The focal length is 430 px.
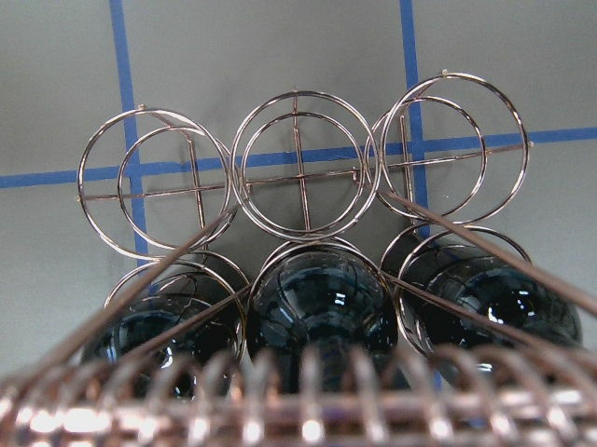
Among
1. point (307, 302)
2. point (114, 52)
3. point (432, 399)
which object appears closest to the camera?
point (432, 399)

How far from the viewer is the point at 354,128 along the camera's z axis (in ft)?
1.176

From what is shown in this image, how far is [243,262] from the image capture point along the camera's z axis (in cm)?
36.3

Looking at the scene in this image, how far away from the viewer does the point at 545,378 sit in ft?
0.418

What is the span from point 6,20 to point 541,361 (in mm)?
439

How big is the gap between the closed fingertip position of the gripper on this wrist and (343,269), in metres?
0.053

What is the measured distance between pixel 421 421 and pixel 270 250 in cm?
26.0

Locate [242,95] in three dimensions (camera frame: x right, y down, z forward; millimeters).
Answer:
(-51, -103, 355)

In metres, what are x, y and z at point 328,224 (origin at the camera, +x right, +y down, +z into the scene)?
(0.021, 0.004, 0.361)

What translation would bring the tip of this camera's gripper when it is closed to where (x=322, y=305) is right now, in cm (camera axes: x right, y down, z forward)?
(-0.3, -2.5, 1.8)

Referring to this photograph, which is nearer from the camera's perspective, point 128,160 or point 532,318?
point 532,318

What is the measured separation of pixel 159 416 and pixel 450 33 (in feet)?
1.154

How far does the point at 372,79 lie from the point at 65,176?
267mm

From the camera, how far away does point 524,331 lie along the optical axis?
0.178 m

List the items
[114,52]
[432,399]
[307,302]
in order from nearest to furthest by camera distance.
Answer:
[432,399] → [307,302] → [114,52]

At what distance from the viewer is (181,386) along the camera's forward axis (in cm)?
18.0

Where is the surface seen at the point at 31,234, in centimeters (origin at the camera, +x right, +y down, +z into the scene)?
(-22.9, 1.1, 36.1)

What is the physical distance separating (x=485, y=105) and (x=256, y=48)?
7.66 inches

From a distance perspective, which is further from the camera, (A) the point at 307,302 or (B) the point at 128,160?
(B) the point at 128,160

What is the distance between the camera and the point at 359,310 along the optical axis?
179 mm

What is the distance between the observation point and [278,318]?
0.589ft

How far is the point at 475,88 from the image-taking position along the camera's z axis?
1.171 feet

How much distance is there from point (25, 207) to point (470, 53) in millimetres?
392

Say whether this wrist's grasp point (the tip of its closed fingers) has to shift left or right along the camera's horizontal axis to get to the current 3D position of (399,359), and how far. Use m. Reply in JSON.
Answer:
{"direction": "right", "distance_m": 0.027}

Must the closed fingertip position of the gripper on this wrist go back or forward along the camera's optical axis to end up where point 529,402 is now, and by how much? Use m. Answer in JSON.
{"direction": "back", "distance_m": 0.048}

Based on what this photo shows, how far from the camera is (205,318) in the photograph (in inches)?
8.48
